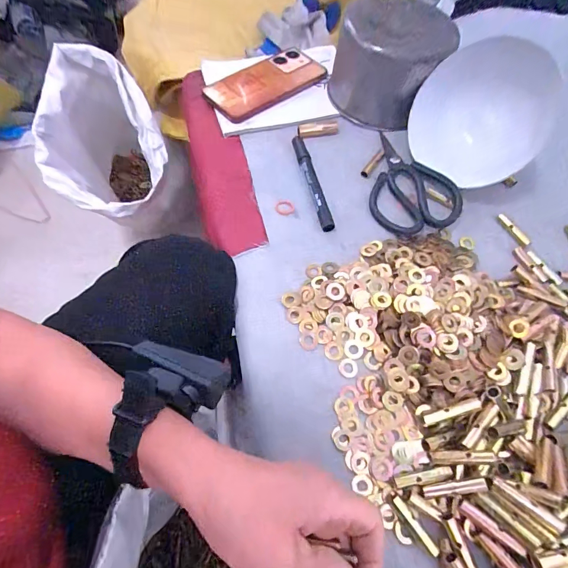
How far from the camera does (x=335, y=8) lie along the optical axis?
632mm

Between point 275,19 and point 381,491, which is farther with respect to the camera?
point 275,19

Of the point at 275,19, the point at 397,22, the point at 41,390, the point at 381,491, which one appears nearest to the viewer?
the point at 41,390

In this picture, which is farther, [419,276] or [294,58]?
[294,58]

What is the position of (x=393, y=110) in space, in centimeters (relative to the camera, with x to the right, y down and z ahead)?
(12.9, -20.4, 44.2)

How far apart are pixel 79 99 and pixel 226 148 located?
414mm

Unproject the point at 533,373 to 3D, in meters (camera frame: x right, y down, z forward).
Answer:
(0.204, 0.073, 0.306)

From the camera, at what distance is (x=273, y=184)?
0.431 metres

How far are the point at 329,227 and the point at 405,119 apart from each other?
0.176m

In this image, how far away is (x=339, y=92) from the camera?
463 millimetres

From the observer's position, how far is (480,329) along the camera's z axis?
316mm

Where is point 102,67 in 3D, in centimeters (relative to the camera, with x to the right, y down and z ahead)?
(-29.0, -34.7, 60.0)

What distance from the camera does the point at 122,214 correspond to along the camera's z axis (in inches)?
23.29

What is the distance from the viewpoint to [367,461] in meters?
0.293

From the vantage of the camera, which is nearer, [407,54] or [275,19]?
[407,54]

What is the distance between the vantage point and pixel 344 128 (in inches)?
18.26

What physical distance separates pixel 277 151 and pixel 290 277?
0.173 m

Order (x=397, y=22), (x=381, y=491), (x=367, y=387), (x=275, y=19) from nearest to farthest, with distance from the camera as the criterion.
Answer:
1. (x=381, y=491)
2. (x=367, y=387)
3. (x=397, y=22)
4. (x=275, y=19)

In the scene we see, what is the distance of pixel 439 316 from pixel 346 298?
8.1 cm

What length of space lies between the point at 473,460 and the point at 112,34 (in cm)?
107.3

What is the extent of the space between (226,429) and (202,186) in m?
0.282

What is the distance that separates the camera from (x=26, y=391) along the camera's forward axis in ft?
0.819

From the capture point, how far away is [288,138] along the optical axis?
455 mm
